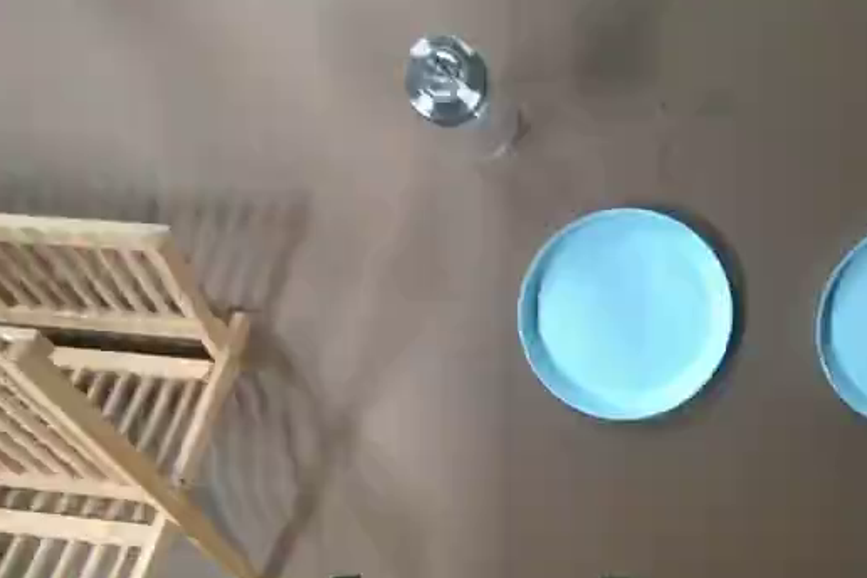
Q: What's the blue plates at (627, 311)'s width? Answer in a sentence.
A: The width across the blue plates at (627, 311) works out to 19.1 centimeters.
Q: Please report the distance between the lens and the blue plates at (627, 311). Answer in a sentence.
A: In camera coordinates, the blue plates at (627, 311) has a depth of 58.7 centimeters.
